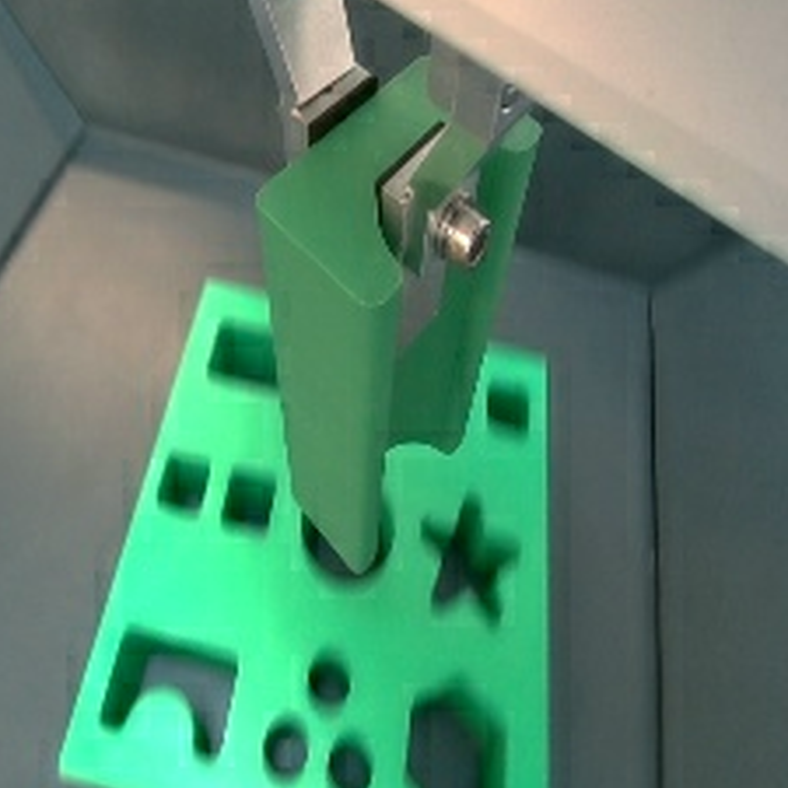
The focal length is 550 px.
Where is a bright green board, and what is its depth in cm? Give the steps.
Location: (218, 569)
Edge pixels: (129, 537), (545, 630)
Span in the image = √((545 - 129)² + (630 - 537)²) = 426 px
True span ≈ 22.8 cm
Distance from the camera = focal length · true span / span in the image = 550 · 22.8 / 426 = 29.4 cm
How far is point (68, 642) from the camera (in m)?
0.32
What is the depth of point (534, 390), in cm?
34.5
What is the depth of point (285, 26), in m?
0.12
